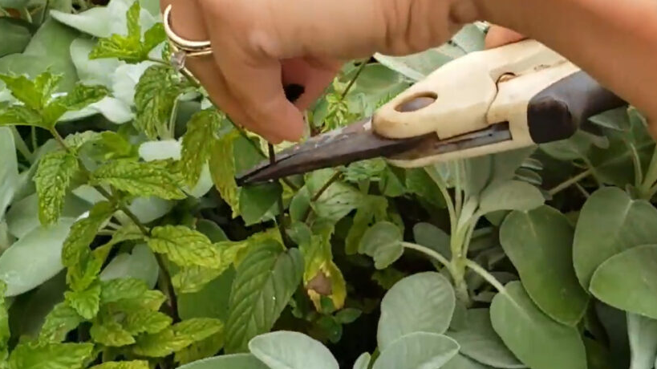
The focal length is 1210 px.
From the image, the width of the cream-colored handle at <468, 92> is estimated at 2.7 centimetres.
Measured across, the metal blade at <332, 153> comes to 1.3 centimetres.
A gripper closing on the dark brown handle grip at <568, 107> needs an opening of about 1.9 centimetres.
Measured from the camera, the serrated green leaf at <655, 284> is 47.4 centimetres away.
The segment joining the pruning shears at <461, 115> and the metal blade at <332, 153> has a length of 5.0 centimetres.
